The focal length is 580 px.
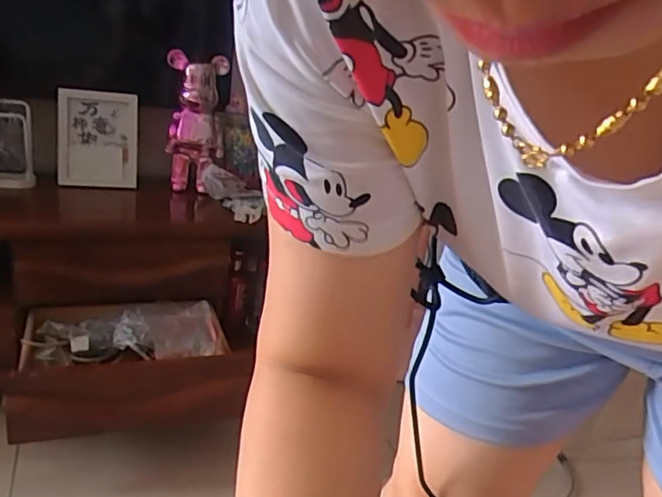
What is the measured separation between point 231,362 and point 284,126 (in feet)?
3.27

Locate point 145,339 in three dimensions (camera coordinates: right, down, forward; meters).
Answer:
(-0.370, 0.181, 1.143)

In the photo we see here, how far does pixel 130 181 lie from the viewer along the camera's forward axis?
1384mm

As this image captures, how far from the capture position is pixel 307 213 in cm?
29.6

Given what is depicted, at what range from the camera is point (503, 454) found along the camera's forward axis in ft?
1.79

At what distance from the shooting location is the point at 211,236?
1.41m

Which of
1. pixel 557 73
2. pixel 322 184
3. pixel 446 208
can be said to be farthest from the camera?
pixel 446 208

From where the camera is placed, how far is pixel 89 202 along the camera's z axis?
1356mm

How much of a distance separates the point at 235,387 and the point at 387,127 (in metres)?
1.01

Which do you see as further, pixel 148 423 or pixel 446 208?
pixel 148 423

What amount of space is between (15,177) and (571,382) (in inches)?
47.32

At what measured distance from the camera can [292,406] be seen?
328mm

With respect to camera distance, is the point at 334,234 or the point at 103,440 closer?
the point at 334,234

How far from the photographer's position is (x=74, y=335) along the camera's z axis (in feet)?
3.75

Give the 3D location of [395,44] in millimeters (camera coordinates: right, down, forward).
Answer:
(27, -85, 242)

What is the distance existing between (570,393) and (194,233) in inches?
42.12

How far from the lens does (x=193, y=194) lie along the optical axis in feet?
4.74

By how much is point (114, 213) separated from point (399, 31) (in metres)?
1.27

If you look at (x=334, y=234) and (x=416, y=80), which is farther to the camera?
(x=334, y=234)

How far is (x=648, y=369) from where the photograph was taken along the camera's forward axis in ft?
1.50

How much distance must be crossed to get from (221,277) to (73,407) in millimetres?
427

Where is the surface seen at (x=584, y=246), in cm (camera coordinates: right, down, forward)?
(9.9, -0.1, 23.1)

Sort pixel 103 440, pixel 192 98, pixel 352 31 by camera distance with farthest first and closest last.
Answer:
pixel 192 98 > pixel 103 440 > pixel 352 31
